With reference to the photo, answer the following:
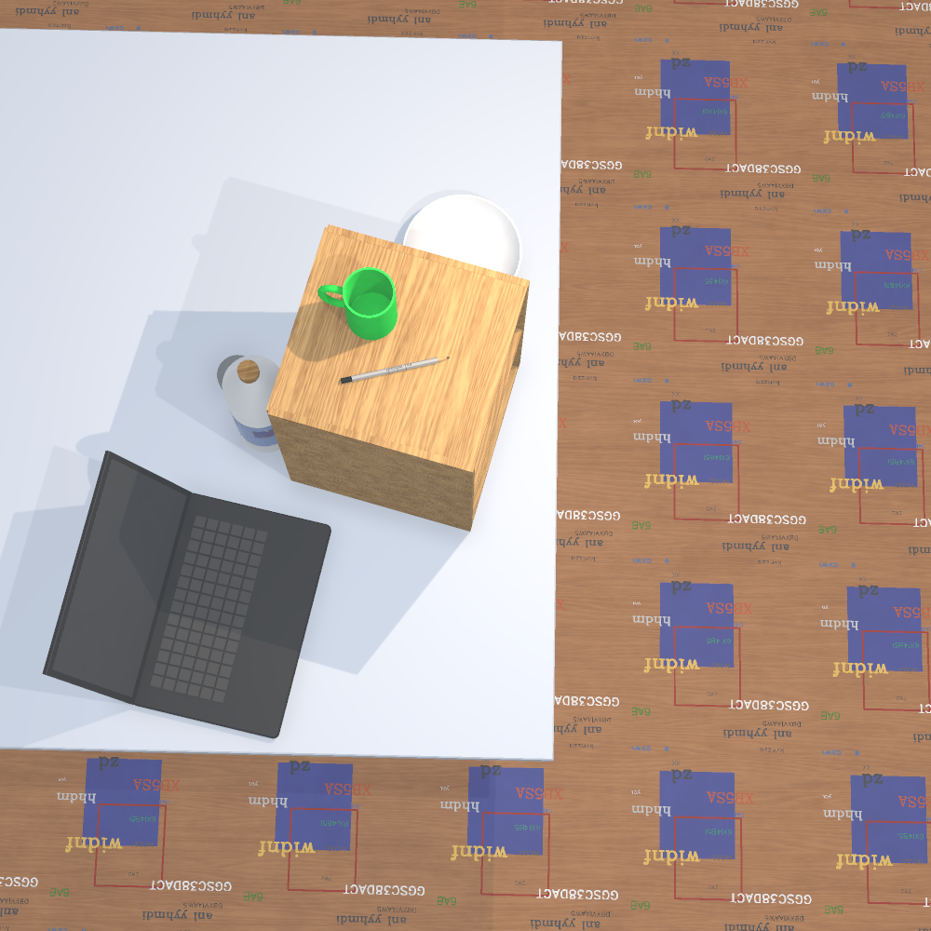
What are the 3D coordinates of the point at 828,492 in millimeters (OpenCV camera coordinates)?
(666, 49, 3827)

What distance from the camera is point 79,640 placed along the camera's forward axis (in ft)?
9.690

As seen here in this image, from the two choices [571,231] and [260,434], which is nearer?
[260,434]

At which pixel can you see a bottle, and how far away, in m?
(251,399), 2.915 m

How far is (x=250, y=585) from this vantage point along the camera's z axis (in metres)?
3.107

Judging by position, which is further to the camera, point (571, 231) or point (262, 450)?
point (571, 231)

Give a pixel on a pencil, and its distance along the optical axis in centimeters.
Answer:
(392, 370), 276.3 centimeters

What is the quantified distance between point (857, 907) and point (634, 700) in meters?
0.530

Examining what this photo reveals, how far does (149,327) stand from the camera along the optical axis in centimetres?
320.8

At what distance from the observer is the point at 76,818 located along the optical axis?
12.100 feet

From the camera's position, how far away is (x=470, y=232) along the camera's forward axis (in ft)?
10.628

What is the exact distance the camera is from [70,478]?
10.351 feet

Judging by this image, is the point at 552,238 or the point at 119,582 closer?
the point at 119,582

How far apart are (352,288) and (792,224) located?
56.94 inches

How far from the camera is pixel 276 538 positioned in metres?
3.124

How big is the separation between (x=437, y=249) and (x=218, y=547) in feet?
1.885

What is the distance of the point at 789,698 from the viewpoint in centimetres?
374.3

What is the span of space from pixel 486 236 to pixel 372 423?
587mm

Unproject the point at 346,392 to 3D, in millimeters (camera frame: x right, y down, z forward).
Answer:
(-157, -97, 2763)
